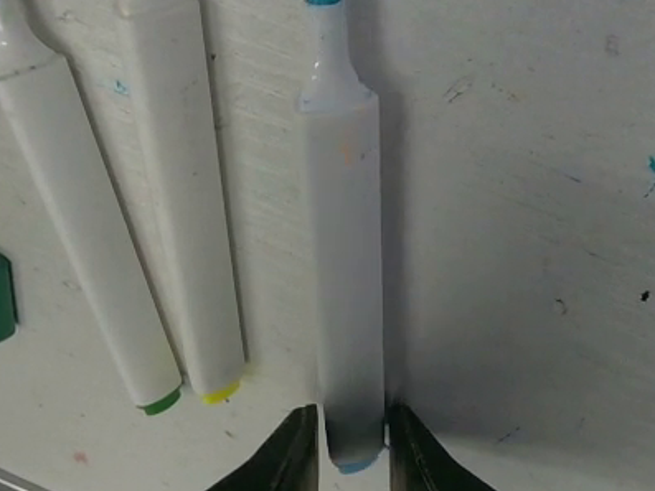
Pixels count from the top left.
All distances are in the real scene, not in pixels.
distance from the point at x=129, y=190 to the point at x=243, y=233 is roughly 2.4 centimeters
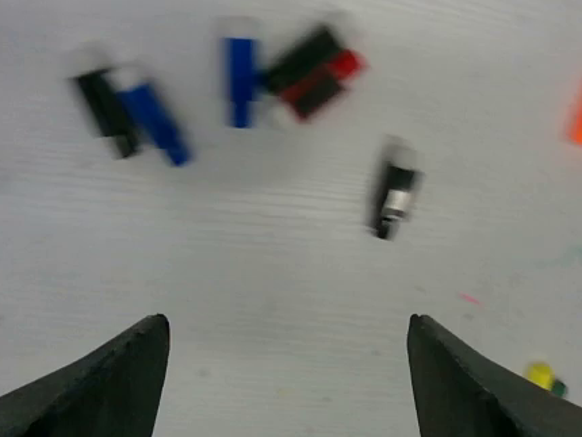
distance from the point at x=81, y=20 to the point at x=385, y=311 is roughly 18.1 centimeters
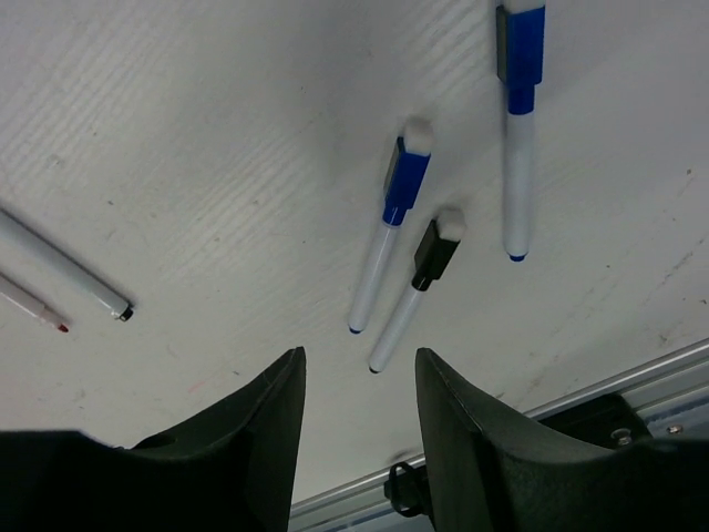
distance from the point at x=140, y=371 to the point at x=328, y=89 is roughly 20.1 centimeters
